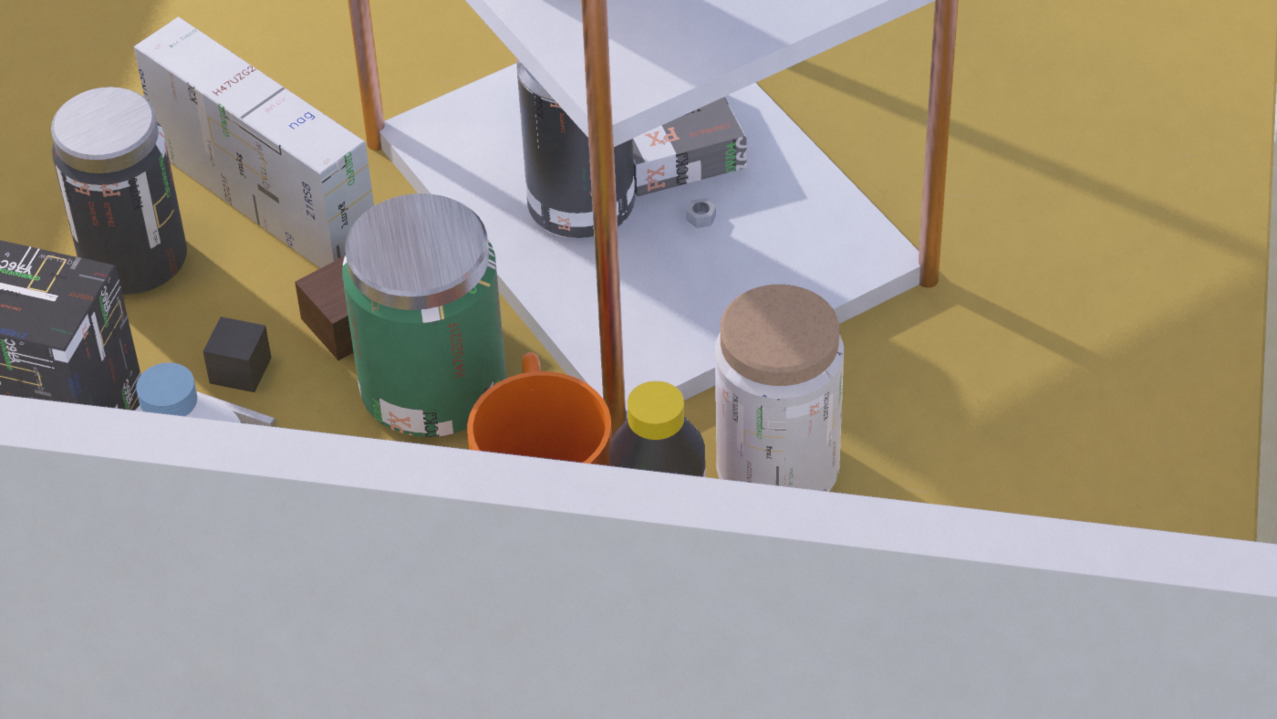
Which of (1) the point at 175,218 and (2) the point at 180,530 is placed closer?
(2) the point at 180,530

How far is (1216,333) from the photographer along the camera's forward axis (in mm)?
1746

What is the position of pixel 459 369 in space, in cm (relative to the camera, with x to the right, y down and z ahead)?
(-10.1, 0.5, 166.6)

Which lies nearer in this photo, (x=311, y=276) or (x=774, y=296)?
(x=774, y=296)

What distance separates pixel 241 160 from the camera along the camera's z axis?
70.50 inches

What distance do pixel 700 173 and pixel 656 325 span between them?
0.123 metres

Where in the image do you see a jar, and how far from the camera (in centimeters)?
[119, 186], 171.7 centimeters

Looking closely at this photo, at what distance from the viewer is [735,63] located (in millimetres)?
1556

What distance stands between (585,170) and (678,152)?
81 millimetres

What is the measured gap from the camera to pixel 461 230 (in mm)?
1647

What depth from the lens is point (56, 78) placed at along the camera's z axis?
1.921 m

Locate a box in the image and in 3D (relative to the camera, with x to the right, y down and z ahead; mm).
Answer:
(255,141), at (-229, -130, 1762)

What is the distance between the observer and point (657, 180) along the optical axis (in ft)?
5.928

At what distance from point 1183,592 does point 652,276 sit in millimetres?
904

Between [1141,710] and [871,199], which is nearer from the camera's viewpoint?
[1141,710]

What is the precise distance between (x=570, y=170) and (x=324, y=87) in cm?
24.3

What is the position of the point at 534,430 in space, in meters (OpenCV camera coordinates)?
(-0.059, 0.040, 1.666)

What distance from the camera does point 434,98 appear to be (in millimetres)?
1899

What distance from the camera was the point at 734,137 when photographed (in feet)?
5.924
